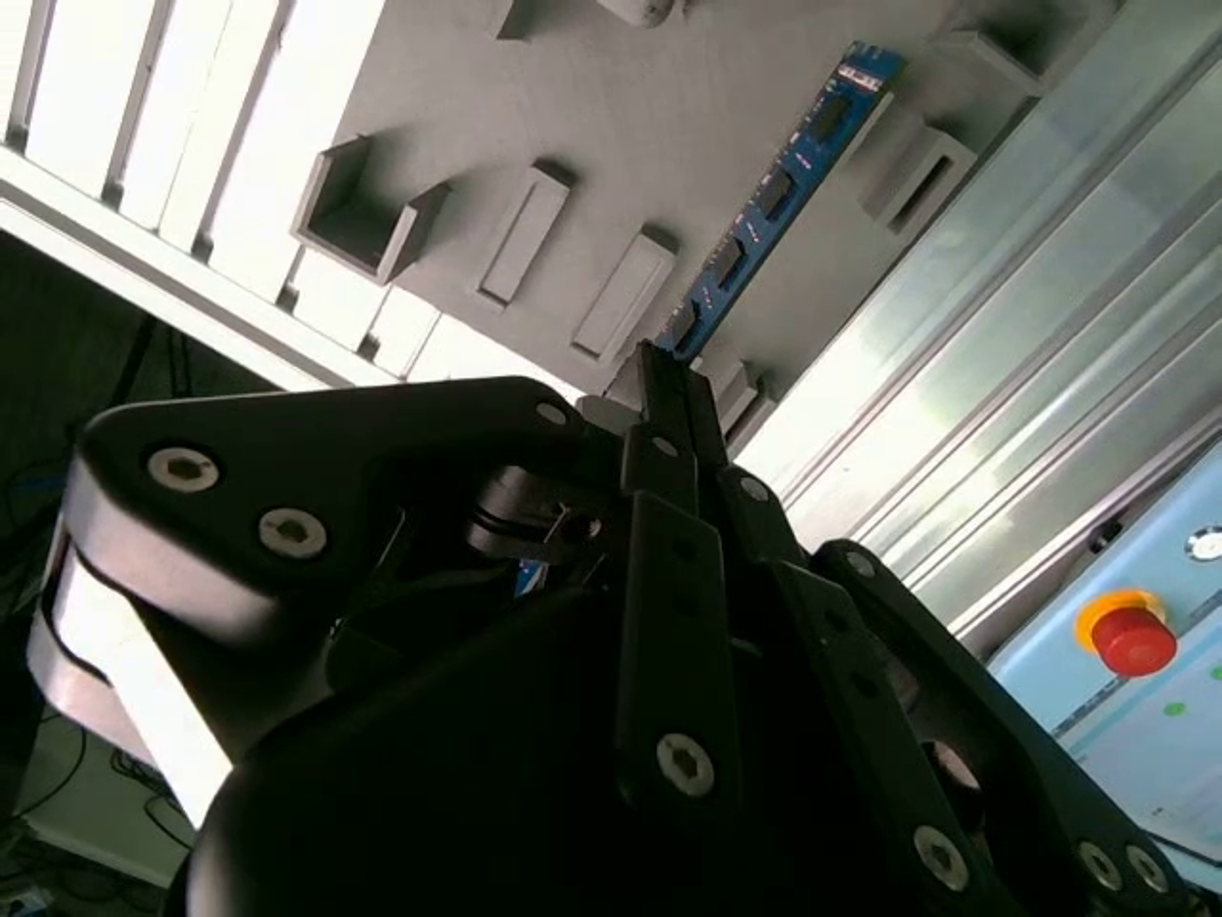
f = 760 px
Jaw opening for the grey fixture block at (x=625, y=297)? Use a full sentence.
The real-world width of the grey fixture block at (x=625, y=297) is close to 19 millimeters.
Before I go further, how long is the grey fixture block at (x=625, y=297)? Use a full sentence.
Tip to tip, the grey fixture block at (x=625, y=297) measures about 56 millimeters.
What's the camera depth reading for the grey fixture block at (x=625, y=297)? Use a full sentence.
The photo places the grey fixture block at (x=625, y=297) at a depth of 296 millimeters.
